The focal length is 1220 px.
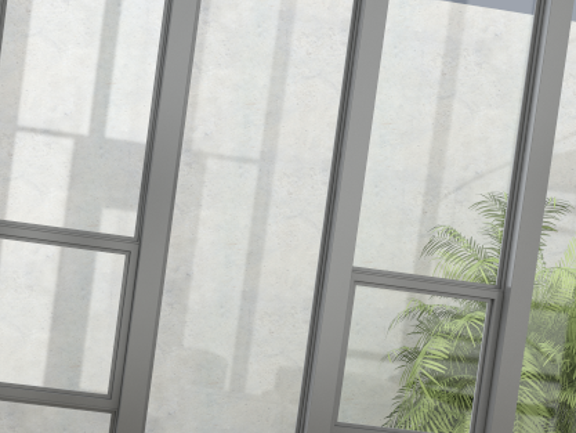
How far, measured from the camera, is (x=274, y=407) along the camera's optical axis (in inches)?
236

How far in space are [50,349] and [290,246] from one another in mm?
1271

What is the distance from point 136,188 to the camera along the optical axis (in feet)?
19.3

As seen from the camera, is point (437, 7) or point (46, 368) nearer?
point (46, 368)

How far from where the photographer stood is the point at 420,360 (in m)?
6.16

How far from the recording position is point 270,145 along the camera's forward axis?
602 cm

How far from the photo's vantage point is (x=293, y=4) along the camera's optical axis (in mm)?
6056

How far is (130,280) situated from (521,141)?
2.06 metres

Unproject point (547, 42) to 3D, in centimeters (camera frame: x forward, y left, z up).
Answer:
(620, -125, 84)

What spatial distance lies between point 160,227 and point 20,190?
0.70 meters

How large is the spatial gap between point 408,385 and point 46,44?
2.42 m

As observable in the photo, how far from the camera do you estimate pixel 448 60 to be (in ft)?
20.4

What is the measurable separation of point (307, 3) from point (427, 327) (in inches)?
66.5

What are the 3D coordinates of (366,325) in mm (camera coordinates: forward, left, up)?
(6105, -386, -541)

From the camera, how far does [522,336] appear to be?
20.2 ft

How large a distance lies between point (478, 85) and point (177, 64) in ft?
4.98

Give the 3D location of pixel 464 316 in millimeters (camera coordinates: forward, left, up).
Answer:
(6212, -874, -499)

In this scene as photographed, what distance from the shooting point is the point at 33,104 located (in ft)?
19.0

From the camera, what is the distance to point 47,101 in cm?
579

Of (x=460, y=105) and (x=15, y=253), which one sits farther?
(x=460, y=105)
